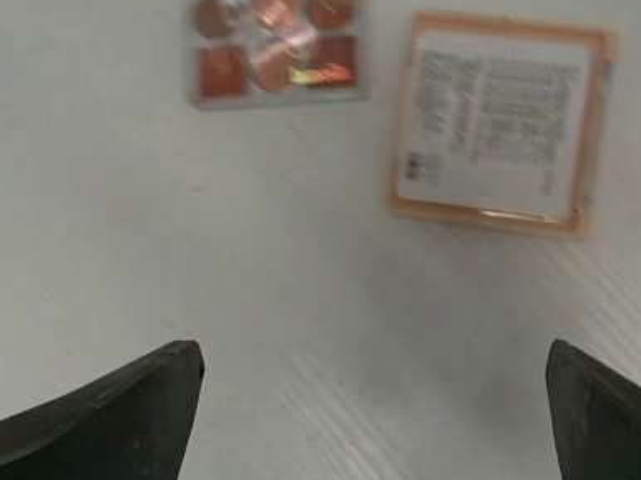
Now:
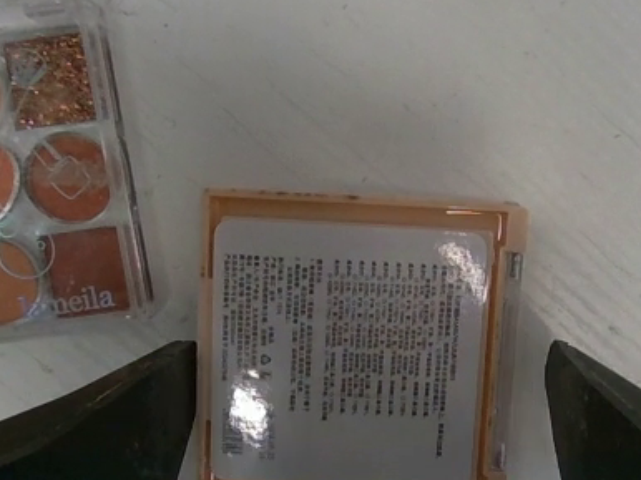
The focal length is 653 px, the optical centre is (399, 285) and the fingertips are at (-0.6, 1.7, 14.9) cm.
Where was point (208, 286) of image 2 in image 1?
[410, 71]
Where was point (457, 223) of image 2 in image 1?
[572, 40]
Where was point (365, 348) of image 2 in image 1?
[505, 116]
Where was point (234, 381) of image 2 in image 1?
[418, 132]
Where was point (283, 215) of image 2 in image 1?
[460, 30]
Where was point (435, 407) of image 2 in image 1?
[546, 159]
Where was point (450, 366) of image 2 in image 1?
[560, 132]
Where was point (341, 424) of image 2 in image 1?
[483, 165]
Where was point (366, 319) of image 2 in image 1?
[507, 98]
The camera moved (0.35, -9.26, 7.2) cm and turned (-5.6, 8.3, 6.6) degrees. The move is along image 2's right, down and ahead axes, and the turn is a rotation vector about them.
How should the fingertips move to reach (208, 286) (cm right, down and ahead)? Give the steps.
In image 1: (410, 71)
Lens distortion: small
With the camera's turn undone = (410, 71) rotated by (5.6, -8.3, -6.6) degrees = (284, 1)
Shift in y = 1 − 286 = -285 px
Pixels from centre = 1 − 285 = -284 px
Depth = (focal length × move down − pixels from centre × move ahead) / shift = (653 × (-9.26) − (-284) × 7.2) / (-285) = (-6046.78 − (-2044.8)) / (-285) = -4001.98 / (-285) = 14.0 cm
Right of the camera = (x − centre x) × depth / focal length = (208 − 399) × 14.0 / 653 = -4.1 cm
Down from the camera = (y − centre y) × depth / focal length = (286 − 285) × 14.0 / 653 = 0.0 cm
Offset = (right, down, depth) − fingertips = (-4.1, 0.0, 14.0) − (-0.6, 1.7, 14.9) = (-3.5, -1.7, -0.9) cm
Between the fingers? maybe
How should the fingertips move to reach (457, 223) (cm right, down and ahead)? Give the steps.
In image 1: (572, 40)
Lens distortion: small
With the camera's turn undone = (572, 40) rotated by (5.6, -8.3, -6.6) degrees = (446, -42)
Shift in y = -42 − 223 = -265 px
Pixels from centre = -42 − 285 = -327 px
Depth = (focal length × move down − pixels from centre × move ahead) / shift = (653 × (-9.26) − (-327) × 7.2) / (-265) = (-6046.78 − (-2354.4)) / (-265) = -3692.38 / (-265) = 13.9 cm
Right of the camera = (x − centre x) × depth / focal length = (457 − 399) × 13.9 / 653 = 1.2 cm
Down from the camera = (y − centre y) × depth / focal length = (223 − 285) × 13.9 / 653 = -1.3 cm
Offset = (right, down, depth) − fingertips = (1.2, -1.3, 13.9) − (-0.6, 1.7, 14.9) = (1.8, -3.0, -1.0) cm
Between the fingers? no
